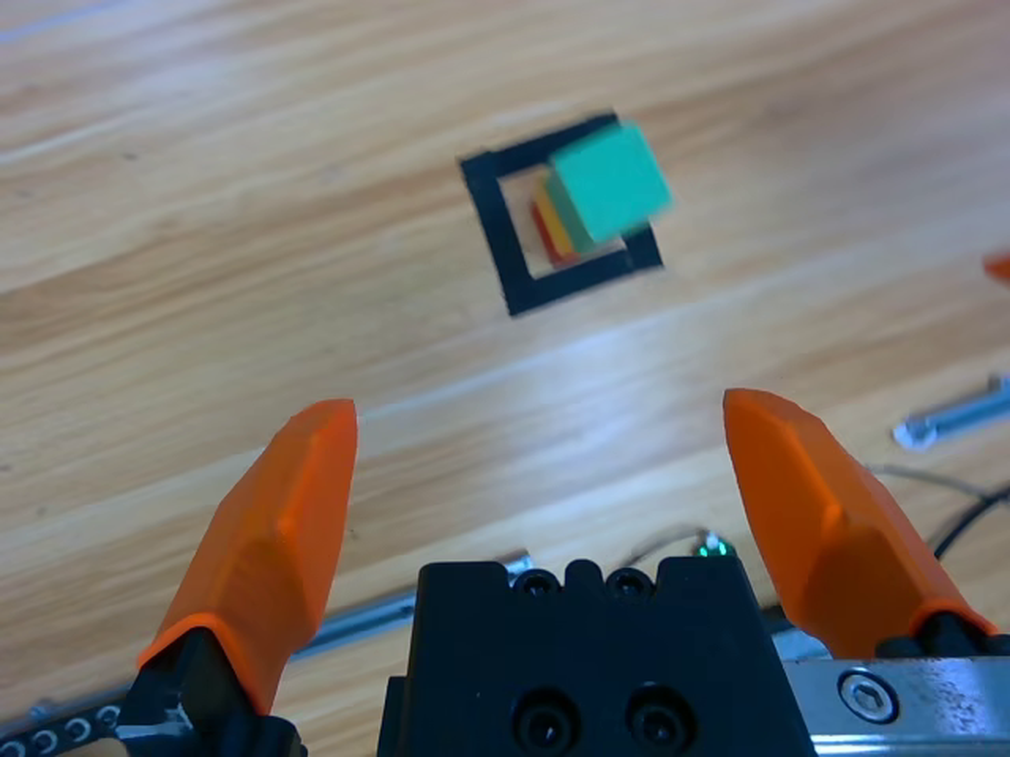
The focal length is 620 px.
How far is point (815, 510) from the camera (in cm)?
10.2
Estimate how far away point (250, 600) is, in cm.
8.8
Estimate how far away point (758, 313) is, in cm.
39.4
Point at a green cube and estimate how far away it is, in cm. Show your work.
Pixel: (608, 188)
Opposite edges: (558, 208), (655, 162)
Span in the image = √((655 - 558)² + (208 - 162)²) = 107 px
Real span ≈ 5.1 cm
Distance from the camera = focal length × real span / span in the image = 620 × 5.1 / 107 = 29.6 cm
